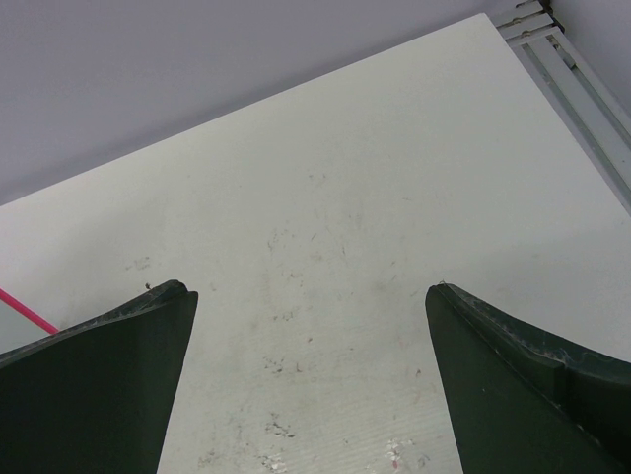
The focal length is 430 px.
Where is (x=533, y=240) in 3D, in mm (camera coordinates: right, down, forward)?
(203, 3, 395)

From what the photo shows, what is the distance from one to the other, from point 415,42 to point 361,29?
76 millimetres

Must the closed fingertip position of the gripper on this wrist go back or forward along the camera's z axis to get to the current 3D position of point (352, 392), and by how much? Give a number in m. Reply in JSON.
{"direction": "forward", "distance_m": 0.230}

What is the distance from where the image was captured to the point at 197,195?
1.846ft

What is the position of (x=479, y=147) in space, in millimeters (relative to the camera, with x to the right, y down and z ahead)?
(178, -97, 462)

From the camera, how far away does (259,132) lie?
0.58 m

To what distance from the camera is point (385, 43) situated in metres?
0.59

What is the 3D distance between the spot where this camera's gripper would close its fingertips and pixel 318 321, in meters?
0.28

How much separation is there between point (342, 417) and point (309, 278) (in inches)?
5.52

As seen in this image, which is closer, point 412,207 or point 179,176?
point 412,207

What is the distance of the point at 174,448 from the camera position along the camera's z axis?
406mm

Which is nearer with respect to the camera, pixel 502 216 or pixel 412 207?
pixel 502 216

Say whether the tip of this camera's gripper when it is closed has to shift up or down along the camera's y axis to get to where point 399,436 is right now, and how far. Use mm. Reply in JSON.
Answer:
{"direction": "down", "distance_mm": 146}

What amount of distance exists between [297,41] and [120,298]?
39.6cm

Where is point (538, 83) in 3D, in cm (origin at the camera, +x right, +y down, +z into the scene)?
(25.9, -17.8, 49.1)

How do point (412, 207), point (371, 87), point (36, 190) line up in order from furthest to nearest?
point (36, 190) → point (371, 87) → point (412, 207)

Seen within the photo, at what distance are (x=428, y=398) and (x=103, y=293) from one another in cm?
40.4

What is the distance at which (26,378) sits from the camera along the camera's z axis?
0.216ft

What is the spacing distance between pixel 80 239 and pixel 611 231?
629 mm

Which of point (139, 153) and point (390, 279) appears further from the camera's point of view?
point (139, 153)

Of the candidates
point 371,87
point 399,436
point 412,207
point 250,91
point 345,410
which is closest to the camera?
point 399,436

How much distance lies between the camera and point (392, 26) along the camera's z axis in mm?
566

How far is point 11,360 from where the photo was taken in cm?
7.6

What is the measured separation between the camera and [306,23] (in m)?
0.54

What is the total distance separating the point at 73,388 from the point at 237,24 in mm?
541

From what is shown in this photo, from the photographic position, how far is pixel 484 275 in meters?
0.39

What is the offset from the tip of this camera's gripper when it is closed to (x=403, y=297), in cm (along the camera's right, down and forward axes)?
(8.6, 4.0, 25.8)
